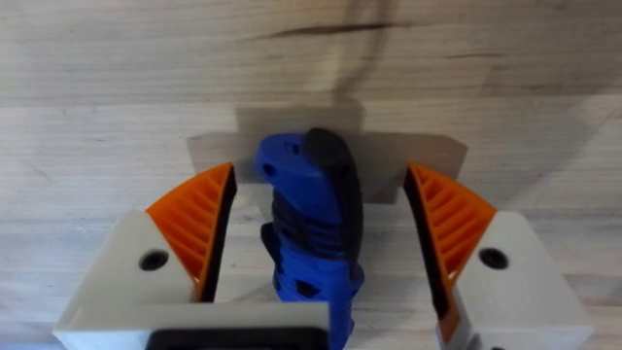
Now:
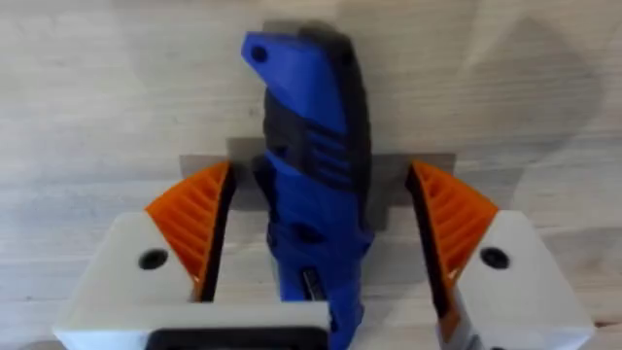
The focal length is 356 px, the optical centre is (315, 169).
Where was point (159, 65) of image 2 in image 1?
[183, 146]
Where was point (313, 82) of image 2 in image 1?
[313, 193]
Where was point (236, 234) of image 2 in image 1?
[249, 262]
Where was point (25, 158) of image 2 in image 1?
[72, 203]
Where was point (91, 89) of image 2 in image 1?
[126, 160]
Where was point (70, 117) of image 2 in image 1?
[108, 177]
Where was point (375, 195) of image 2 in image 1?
[367, 242]
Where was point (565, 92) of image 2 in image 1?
[538, 180]
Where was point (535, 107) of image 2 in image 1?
[510, 189]
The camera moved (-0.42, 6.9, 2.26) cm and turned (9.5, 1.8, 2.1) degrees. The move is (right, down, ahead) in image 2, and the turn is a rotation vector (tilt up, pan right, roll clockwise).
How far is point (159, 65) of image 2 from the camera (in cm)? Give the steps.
Same point in image 1: (183, 146)
Lens distortion: small
Without the rotation = (183, 146) rotated by (-9.5, -1.8, -2.1) degrees = (170, 210)
Shift in y = 210 - 65 = 145 px
Pixels from centre = 210 - 169 = 41 px
Depth = (focal length * move down - pixels from centre * move ahead) / shift = (356 * 6.9 - 41 * 2.26) / 145 = (2456.4 - 92.66) / 145 = 2363.74 / 145 = 16.3 cm
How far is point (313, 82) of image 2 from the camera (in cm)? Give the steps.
Same point in image 1: (313, 193)
Lens distortion: small
Without the rotation = (313, 193) rotated by (-9.5, -1.8, -2.1) degrees = (304, 254)
Shift in y = 254 - 82 = 172 px
Pixels from centre = 254 - 169 = 85 px
Depth = (focal length * move down - pixels from centre * move ahead) / shift = (356 * 6.9 - 85 * 2.26) / 172 = (2456.4 - 192.1) / 172 = 2264.3 / 172 = 13.2 cm
